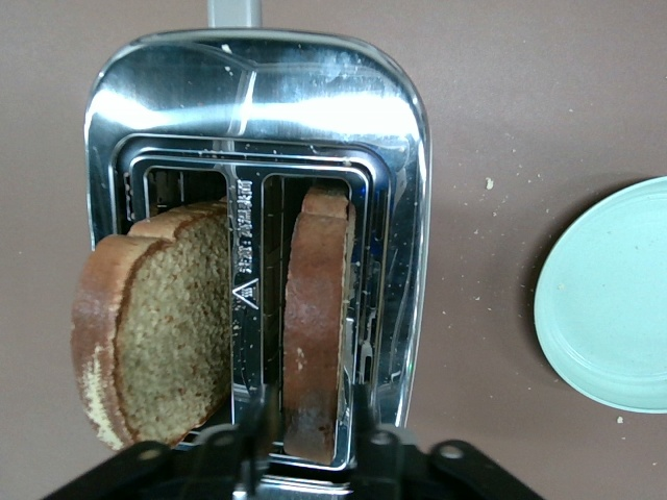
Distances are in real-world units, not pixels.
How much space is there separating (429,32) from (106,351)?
0.305m

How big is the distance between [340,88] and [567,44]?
0.800 ft

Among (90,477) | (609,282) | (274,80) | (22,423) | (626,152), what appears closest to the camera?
(90,477)

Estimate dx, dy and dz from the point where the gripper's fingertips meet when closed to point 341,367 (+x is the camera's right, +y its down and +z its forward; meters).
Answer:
(0.012, -0.021, -0.016)

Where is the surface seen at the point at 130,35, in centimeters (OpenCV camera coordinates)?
(-17.2, -18.3, 33.4)

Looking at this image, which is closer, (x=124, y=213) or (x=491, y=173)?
(x=124, y=213)

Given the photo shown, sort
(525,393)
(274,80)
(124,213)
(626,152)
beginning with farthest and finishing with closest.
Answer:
1. (525,393)
2. (626,152)
3. (124,213)
4. (274,80)

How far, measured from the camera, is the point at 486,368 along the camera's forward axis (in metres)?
0.373

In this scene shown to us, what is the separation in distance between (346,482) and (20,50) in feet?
1.408

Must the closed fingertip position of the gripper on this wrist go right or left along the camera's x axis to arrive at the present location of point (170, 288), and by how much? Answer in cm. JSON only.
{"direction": "left", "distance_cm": 5.9}

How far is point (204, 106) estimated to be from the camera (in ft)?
0.525

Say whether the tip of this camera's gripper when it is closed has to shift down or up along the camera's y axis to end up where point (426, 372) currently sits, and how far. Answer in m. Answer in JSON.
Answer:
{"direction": "down", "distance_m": 0.049}

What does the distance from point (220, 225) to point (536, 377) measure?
322 millimetres

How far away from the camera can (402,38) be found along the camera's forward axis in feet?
1.021

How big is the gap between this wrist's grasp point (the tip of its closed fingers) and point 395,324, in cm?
4.9

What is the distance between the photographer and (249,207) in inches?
6.69

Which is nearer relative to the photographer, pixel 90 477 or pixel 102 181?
pixel 90 477

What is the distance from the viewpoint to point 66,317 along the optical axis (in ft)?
1.355

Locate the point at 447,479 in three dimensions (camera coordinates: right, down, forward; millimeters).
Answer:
(28, 56, 100)

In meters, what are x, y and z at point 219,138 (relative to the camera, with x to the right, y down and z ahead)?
(-0.048, -0.047, 0.163)

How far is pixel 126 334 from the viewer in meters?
0.146

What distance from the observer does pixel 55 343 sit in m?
0.423

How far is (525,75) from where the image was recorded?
307mm

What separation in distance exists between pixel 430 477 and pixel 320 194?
108 millimetres

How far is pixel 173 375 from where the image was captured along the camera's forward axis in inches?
6.98

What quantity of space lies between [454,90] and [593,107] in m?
0.106

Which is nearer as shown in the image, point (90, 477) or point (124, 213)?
point (90, 477)
